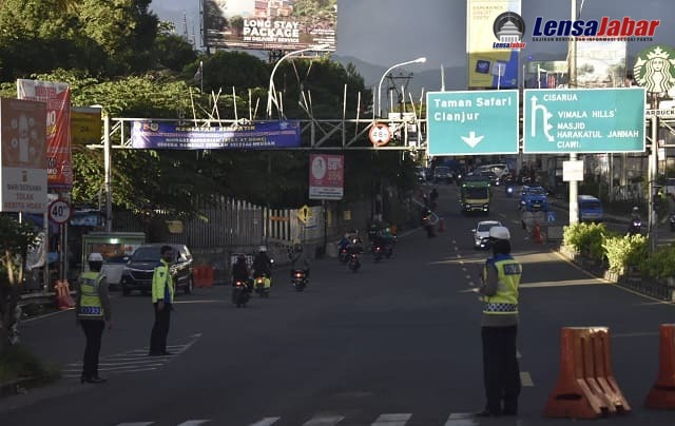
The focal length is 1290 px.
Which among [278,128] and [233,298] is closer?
[233,298]

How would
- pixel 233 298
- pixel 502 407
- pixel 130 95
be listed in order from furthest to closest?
pixel 130 95 > pixel 233 298 > pixel 502 407

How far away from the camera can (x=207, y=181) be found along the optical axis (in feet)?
188

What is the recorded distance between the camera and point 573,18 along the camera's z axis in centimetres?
5906

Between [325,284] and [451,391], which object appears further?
[325,284]

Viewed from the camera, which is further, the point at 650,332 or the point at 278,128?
the point at 278,128

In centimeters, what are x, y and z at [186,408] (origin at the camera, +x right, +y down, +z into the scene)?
(-171, 221, 1449)

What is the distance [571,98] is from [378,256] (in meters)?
19.4

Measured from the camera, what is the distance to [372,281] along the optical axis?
45.4 meters

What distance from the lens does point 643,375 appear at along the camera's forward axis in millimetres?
16406

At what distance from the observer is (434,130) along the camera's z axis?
141 feet

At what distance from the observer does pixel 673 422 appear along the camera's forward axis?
12.2m

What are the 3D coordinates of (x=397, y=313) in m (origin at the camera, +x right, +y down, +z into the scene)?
(1.39, 2.35, 29.94)

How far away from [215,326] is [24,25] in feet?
142

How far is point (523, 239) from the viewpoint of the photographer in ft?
245

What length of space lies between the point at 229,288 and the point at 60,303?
12.1 metres

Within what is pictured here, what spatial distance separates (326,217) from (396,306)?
3625cm

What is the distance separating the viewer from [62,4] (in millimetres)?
70062

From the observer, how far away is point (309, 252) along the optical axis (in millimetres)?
65125

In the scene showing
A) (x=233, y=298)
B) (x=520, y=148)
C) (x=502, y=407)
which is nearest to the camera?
(x=502, y=407)

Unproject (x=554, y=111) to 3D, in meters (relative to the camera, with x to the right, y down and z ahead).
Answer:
(7.14, -3.35, 42.38)

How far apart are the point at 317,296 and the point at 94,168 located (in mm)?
17578

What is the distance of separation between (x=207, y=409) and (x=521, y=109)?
32.2 meters
